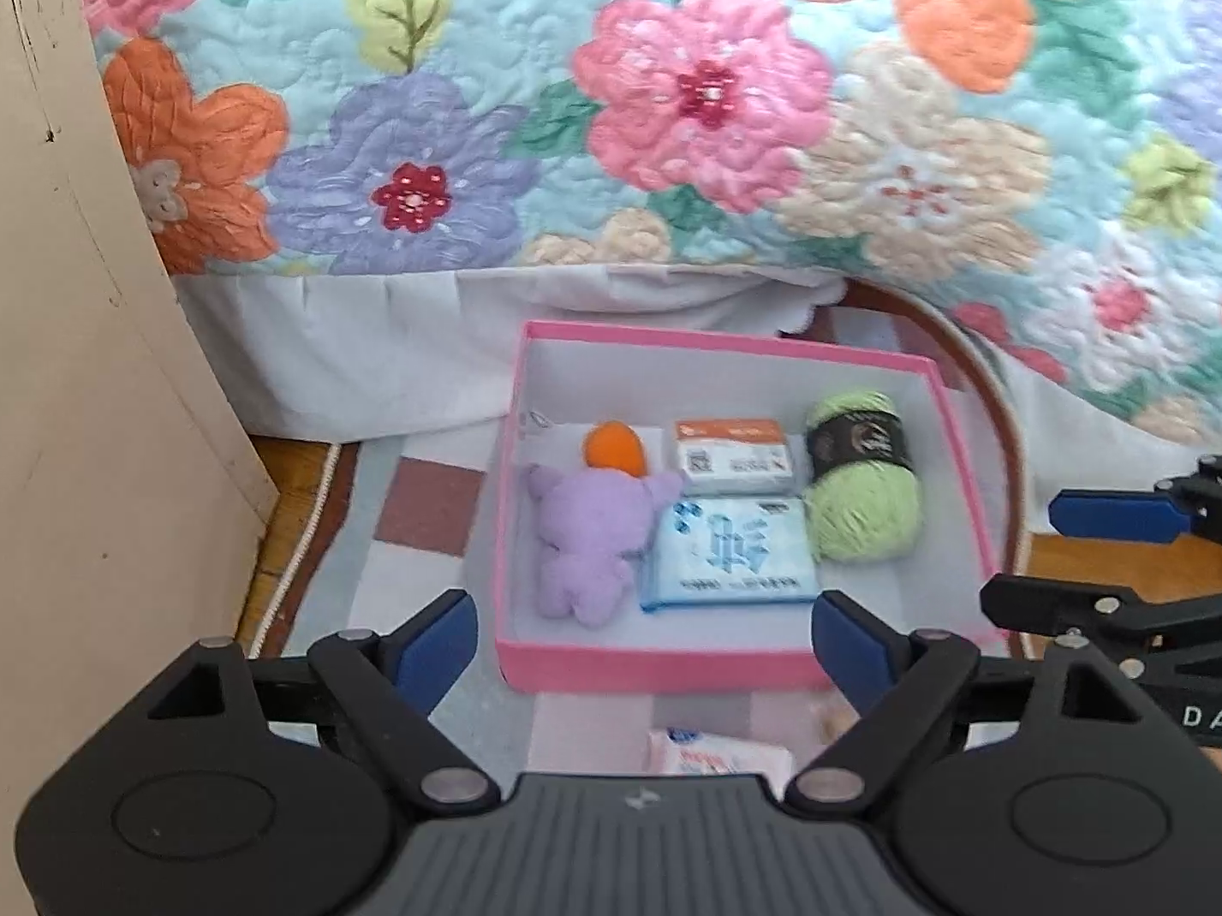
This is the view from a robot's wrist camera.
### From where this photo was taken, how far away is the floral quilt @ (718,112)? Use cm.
approx. 33.6 centimetres

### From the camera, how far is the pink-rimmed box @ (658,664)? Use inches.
approx. 12.1 inches

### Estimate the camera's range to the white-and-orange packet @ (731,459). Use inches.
approx. 17.3 inches

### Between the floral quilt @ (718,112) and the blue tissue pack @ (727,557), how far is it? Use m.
approx. 0.280 metres

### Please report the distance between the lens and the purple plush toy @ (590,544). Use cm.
approx. 38.8 centimetres

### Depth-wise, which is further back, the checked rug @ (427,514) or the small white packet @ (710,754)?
the checked rug

